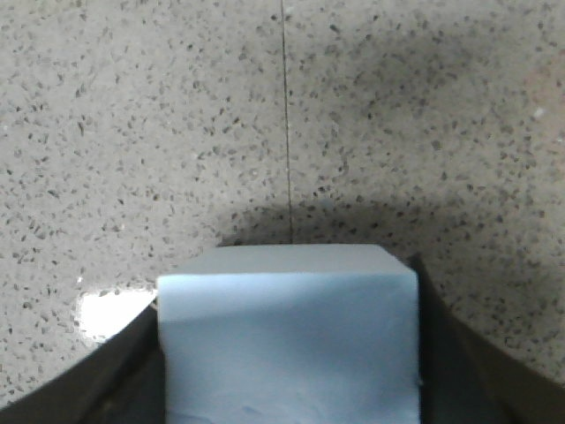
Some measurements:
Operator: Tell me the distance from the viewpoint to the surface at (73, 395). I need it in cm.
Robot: 7.0 centimetres
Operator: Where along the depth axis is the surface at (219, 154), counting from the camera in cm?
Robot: 15.8 centimetres
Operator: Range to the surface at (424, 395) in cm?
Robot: 9.6 centimetres
